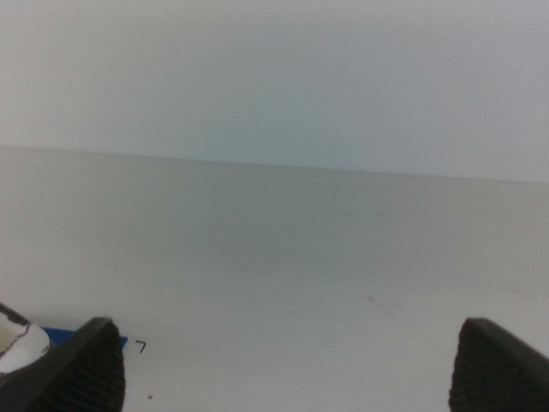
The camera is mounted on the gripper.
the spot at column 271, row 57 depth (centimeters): 60.1
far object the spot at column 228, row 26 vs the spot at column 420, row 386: spot at column 228, row 26
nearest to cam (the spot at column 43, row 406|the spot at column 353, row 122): spot at column 43, row 406
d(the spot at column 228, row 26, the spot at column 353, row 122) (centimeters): 17.1
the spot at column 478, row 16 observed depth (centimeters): 54.7
